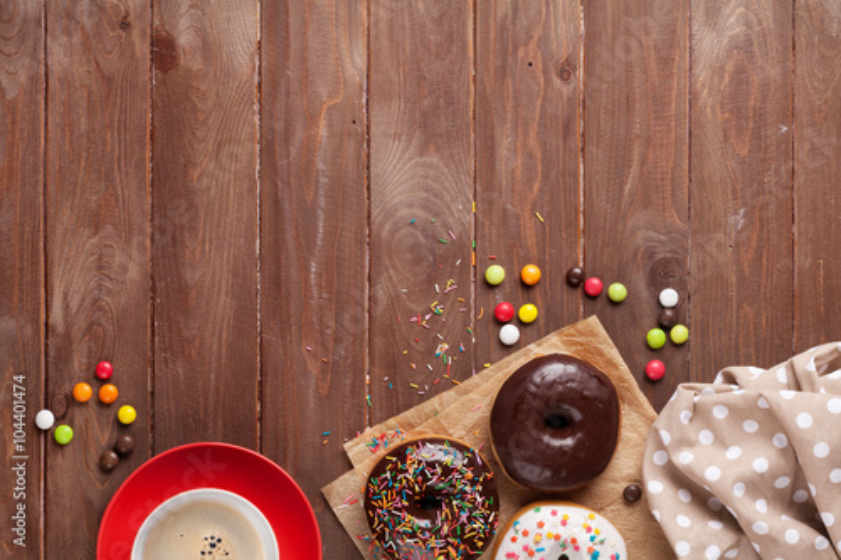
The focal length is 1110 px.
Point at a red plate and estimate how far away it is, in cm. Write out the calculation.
Pixel: (211, 475)
Edge pixels: (111, 498), (308, 501)
Size in the image = √((308 − 111)² + (501 − 498)²) = 197 px
Real size ≈ 12.8 cm
Depth = focal length × real size / size in the image = 1110 × 12.8 / 197 = 72.1 cm
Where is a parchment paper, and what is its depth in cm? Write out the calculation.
Pixel: (473, 431)
Edge pixels: (345, 448), (645, 438)
Size in the image = √((645 − 345)² + (448 − 438)²) = 300 px
Real size ≈ 20.0 cm
Depth = focal length × real size / size in the image = 1110 × 20.0 / 300 = 74.0 cm
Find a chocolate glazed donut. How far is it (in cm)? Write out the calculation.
Pixel: (555, 424)
Edge pixels: (528, 488), (581, 360)
Size in the image = √((581 − 528)² + (488 − 360)²) = 139 px
Real size ≈ 8.8 cm
Depth = focal length × real size / size in the image = 1110 × 8.8 / 139 = 70.3 cm
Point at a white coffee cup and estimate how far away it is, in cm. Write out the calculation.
Pixel: (209, 525)
Edge pixels: (140, 528), (271, 528)
Size in the image = 271 − 140 = 131 px
Real size ≈ 8.6 cm
Depth = focal length × real size / size in the image = 1110 × 8.6 / 131 = 72.9 cm
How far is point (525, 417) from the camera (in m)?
0.706
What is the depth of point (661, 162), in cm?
75.4
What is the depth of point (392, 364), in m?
0.749
